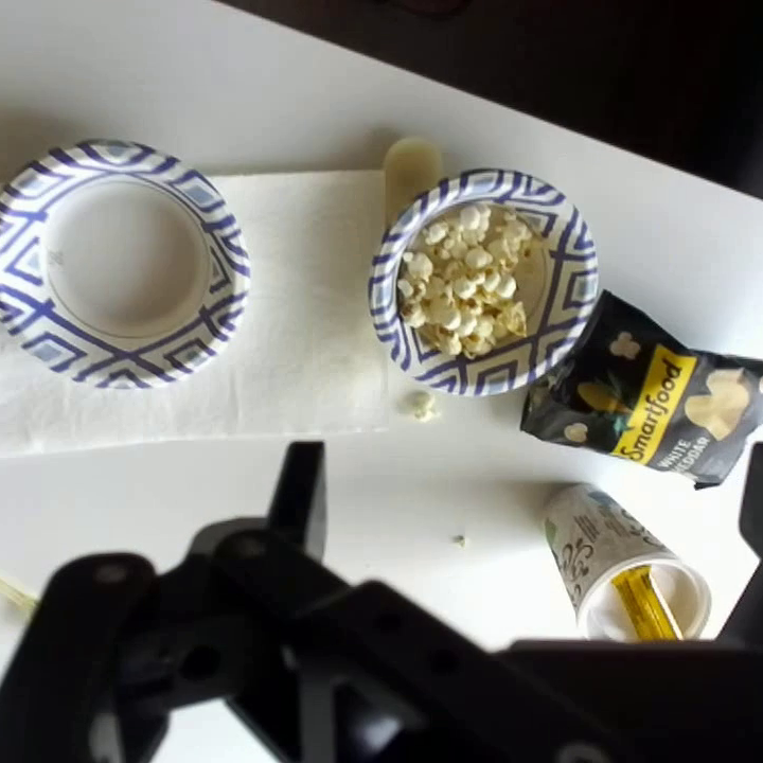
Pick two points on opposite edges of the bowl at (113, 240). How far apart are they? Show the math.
Physical size ≈ 14.6 cm
Opposite edges: (101, 140), (133, 388)
Size in the image = √((133 - 101)² + (388 - 140)²) = 250 px
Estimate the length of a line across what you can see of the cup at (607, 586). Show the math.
Physical size ≈ 7.5 cm
Opposite edges: (578, 621), (652, 535)
Size in the image = √((652 - 578)² + (621 - 535)²) = 113 px
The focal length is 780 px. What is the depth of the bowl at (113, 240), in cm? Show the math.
Distance from the camera = focal length × physical size / size in the image = 780 × 14.6 / 250 = 45.6 cm
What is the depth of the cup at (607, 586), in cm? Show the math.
Distance from the camera = focal length × physical size / size in the image = 780 × 7.5 / 113 = 51.8 cm
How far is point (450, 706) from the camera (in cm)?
7.6
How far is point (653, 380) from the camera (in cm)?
51.8
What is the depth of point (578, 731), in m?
0.072
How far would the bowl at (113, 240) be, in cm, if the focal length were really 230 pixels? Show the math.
Distance from the camera = focal length × physical size / size in the image = 230 × 14.6 / 250 = 13.4 cm
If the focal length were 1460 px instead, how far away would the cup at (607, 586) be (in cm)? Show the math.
Distance from the camera = focal length × physical size / size in the image = 1460 × 7.5 / 113 = 96.9 cm
